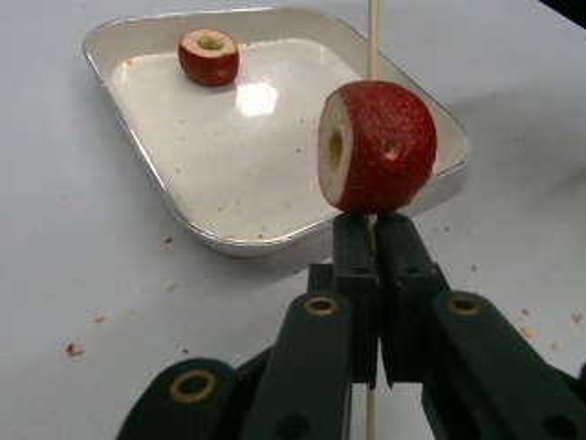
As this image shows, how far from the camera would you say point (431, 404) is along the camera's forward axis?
7.0 cm

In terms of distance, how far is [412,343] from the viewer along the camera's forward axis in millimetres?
73

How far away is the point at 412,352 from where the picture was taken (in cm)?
7.4

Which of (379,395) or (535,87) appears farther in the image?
(535,87)

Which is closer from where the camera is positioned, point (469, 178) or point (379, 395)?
point (379, 395)

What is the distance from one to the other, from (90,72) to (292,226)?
13.1 centimetres

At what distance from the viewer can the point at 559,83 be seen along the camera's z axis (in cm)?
30.2

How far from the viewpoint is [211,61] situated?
0.194m

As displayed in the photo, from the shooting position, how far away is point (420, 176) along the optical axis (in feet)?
0.284

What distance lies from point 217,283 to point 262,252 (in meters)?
0.020

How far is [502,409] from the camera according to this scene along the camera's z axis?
0.045 meters

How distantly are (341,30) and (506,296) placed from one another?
7.30 inches

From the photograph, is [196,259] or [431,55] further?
[431,55]

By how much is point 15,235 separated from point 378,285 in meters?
0.129

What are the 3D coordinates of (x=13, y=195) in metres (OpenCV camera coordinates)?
(-0.101, -0.009, 0.152)

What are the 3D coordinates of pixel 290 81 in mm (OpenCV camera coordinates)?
(-1, -78, 224)

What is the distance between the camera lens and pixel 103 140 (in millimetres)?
177

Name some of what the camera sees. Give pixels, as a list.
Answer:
- skewer [372, 35]
